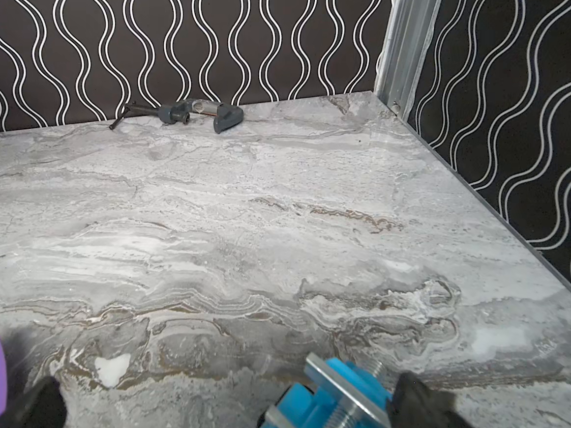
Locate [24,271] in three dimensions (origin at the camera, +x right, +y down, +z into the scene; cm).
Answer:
(-19.6, 4.1, 21.8)

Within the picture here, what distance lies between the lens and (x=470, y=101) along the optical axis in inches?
14.51

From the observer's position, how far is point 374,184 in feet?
1.06

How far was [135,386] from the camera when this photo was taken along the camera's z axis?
17.6 centimetres

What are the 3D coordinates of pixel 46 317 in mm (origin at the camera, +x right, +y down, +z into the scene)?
(-159, 64, 196)

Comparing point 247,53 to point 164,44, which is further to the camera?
point 247,53

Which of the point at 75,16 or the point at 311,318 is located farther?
the point at 75,16

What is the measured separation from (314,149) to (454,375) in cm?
22.4

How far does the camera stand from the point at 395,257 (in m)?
0.26

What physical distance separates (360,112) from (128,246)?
312 mm

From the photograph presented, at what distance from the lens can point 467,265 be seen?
10.37 inches

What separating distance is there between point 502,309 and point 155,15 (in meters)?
0.42

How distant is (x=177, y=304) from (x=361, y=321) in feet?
0.39

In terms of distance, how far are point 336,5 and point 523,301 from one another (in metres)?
0.35

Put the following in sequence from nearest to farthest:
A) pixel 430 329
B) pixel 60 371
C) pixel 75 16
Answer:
pixel 60 371
pixel 430 329
pixel 75 16

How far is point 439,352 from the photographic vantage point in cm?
21.2

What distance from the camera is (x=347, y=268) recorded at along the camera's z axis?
25.1 cm

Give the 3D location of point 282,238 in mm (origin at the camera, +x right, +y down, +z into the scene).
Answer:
(-5, 18, 266)

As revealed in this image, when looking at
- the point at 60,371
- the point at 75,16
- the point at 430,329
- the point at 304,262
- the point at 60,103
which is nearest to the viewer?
the point at 60,371

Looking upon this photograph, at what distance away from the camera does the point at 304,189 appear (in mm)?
311

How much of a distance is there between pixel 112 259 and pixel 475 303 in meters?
0.25

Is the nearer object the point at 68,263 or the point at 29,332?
the point at 29,332

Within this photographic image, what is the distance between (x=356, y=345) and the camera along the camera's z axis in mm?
209
